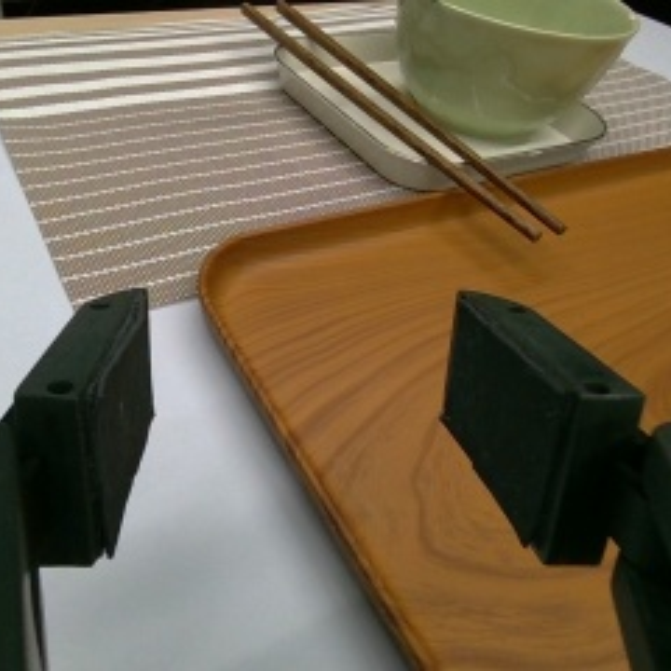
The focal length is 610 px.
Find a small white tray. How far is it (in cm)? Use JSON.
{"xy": [376, 146], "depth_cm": 28.7}
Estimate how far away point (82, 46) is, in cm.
36.5
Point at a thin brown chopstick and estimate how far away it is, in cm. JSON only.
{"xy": [308, 29], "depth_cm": 35.9}
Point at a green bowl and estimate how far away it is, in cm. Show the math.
Position in the image: (504, 60)
Opposite edges: (401, 69), (608, 69)
Size in pixels = 608 - 401 = 207 px
True size ≈ 10.0 cm
Depth = focal length × true size / size in pixels = 610 × 10.0 / 207 = 29.5 cm
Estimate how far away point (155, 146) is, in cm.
29.4
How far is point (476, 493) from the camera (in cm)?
17.2
